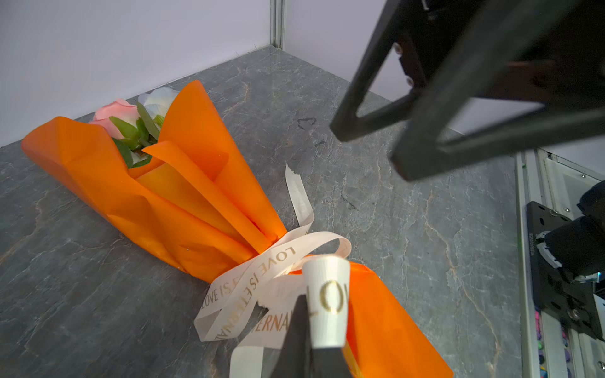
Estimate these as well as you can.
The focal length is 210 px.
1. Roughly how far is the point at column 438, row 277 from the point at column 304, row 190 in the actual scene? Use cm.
21.3
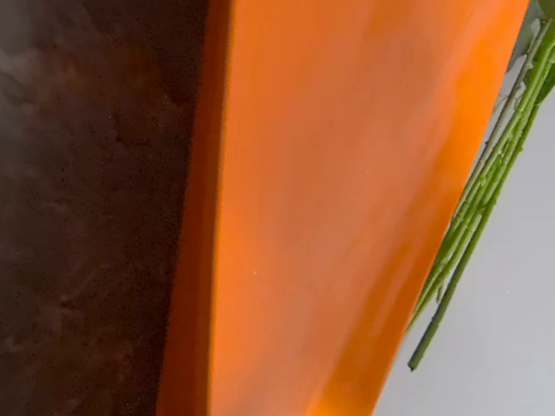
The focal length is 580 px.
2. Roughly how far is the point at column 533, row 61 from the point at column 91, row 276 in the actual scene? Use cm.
40.3
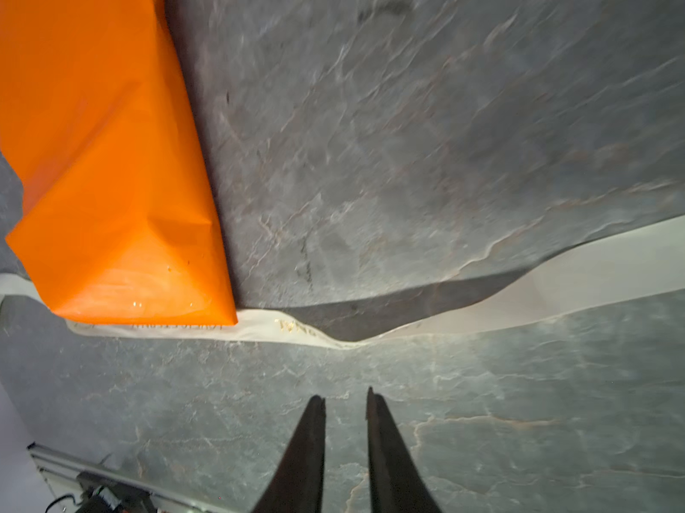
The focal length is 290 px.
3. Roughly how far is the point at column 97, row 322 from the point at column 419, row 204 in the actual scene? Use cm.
22.8
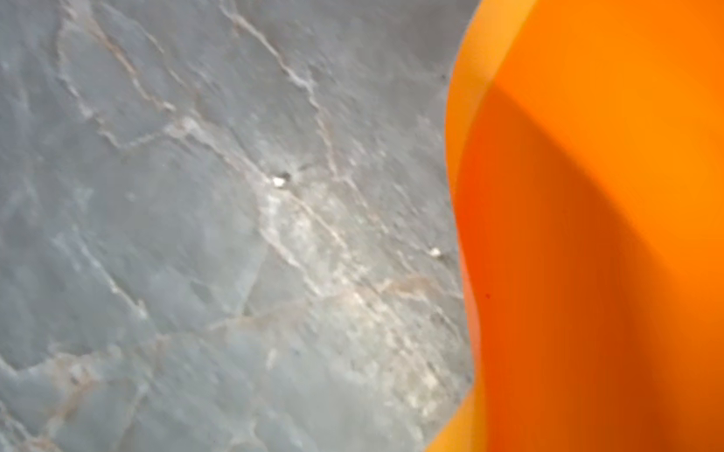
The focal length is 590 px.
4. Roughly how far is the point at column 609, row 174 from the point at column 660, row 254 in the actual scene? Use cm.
1.5
